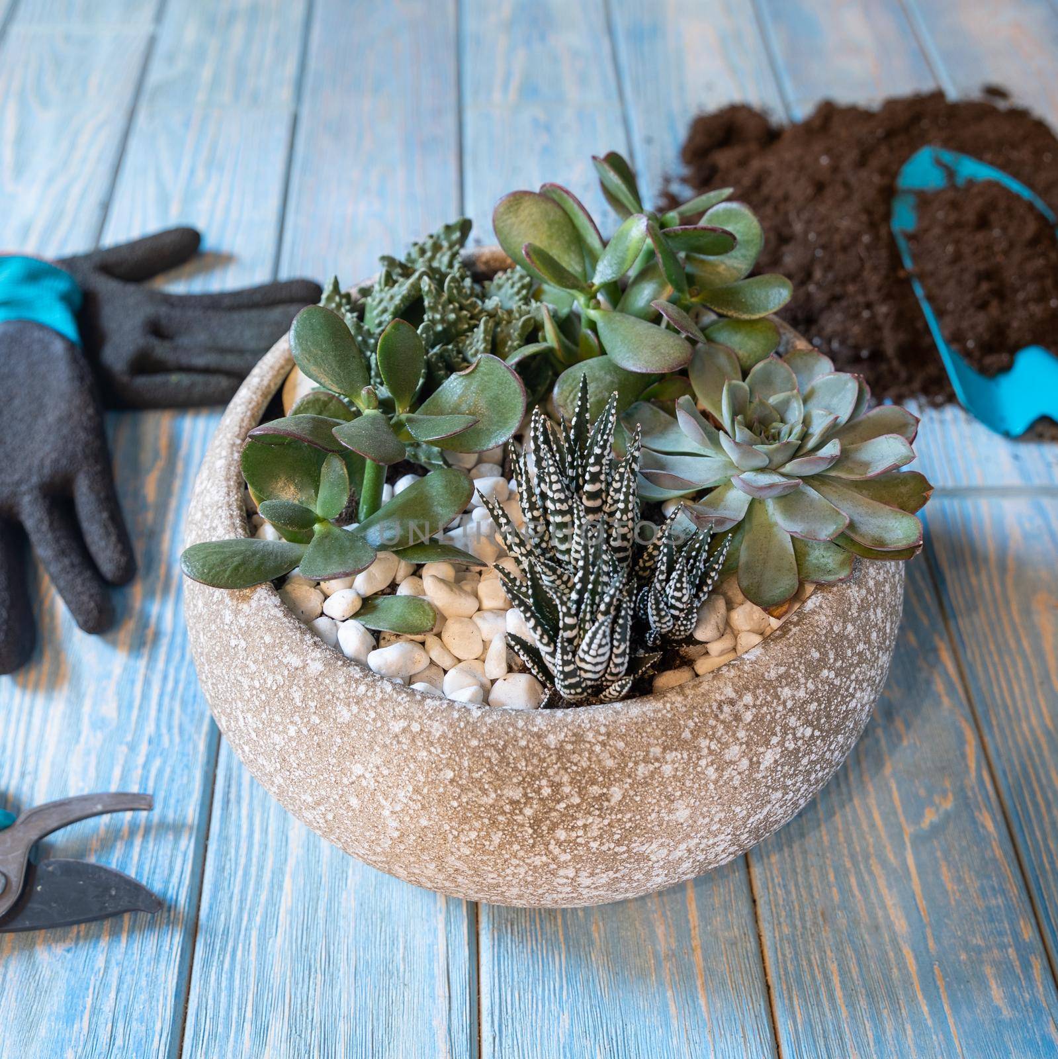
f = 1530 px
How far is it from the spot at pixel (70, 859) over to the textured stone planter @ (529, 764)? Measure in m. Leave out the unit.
0.205
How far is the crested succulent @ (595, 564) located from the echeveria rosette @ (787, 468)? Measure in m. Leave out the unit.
0.085
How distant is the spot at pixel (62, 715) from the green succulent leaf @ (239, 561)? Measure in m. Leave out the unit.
0.172
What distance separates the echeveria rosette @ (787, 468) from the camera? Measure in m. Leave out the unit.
0.532
